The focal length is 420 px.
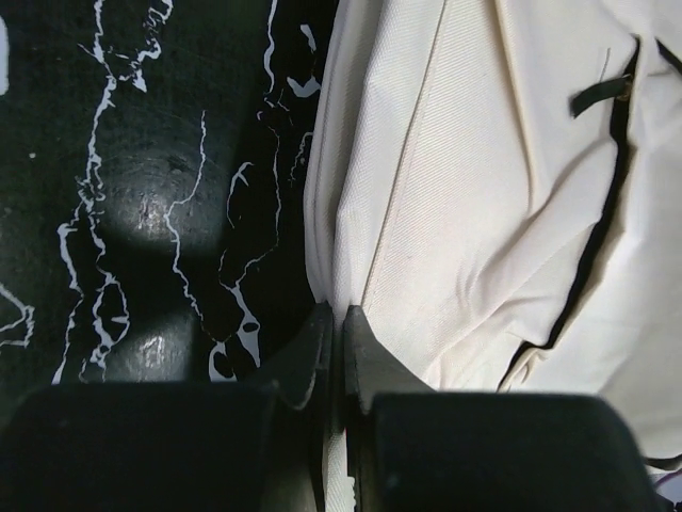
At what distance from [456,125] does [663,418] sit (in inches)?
10.97

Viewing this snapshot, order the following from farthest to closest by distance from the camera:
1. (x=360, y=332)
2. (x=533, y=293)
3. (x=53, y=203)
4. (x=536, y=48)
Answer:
(x=533, y=293), (x=536, y=48), (x=53, y=203), (x=360, y=332)

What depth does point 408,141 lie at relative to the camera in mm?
170

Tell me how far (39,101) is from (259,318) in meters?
0.111

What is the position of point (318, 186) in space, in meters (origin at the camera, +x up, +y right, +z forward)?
(0.025, -0.008, 0.144)

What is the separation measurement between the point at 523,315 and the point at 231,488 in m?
0.243

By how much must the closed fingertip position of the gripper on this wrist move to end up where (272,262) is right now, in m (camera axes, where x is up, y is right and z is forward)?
(0.018, -0.029, 0.036)

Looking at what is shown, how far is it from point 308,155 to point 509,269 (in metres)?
0.121

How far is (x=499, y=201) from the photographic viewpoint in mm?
213

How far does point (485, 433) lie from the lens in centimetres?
3.2

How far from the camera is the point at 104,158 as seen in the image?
5.46 inches

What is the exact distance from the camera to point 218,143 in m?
0.161

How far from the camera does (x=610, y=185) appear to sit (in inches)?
10.33

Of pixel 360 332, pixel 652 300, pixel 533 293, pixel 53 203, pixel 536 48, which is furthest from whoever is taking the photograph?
pixel 652 300

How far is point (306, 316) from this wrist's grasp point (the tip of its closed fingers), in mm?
55

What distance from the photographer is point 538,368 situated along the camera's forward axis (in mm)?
277

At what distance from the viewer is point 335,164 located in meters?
0.144

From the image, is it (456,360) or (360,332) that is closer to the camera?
(360,332)

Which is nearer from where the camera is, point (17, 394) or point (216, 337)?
point (17, 394)

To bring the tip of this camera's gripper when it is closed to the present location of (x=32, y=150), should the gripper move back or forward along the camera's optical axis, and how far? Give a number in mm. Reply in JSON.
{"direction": "back", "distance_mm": 22}

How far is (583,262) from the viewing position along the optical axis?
0.899 feet

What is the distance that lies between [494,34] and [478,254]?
0.103 metres

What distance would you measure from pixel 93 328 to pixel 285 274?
78 millimetres

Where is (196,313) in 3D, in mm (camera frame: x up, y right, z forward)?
(-22, -59, 168)

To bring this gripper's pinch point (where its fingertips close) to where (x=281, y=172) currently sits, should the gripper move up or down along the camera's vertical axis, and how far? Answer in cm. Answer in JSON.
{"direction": "up", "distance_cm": 5.7}

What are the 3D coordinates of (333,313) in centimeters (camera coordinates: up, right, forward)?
(-1.7, -0.3, 13.3)

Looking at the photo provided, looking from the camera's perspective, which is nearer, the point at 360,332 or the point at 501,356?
the point at 360,332
